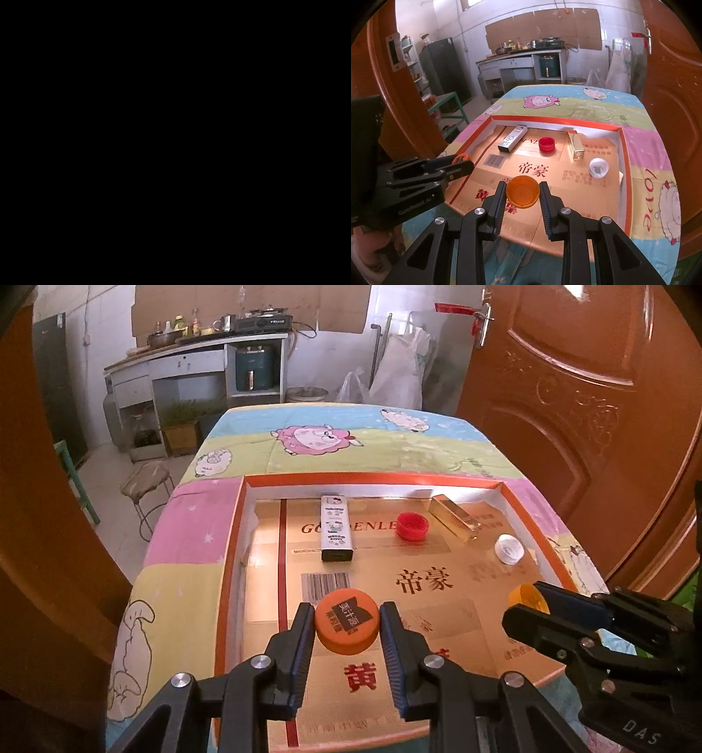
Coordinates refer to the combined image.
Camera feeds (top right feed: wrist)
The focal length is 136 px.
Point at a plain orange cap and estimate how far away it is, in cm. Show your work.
Pixel: (523, 193)
Edge pixels: (523, 175), (523, 209)
Size in the image = 209 - 175 = 34 px
Real size ≈ 3.1 cm
Distance from the camera = focal length * real size / size in the image = 136 * 3.1 / 34 = 12.4 cm
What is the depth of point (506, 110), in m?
0.41
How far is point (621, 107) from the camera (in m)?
0.32
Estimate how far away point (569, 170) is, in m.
0.20
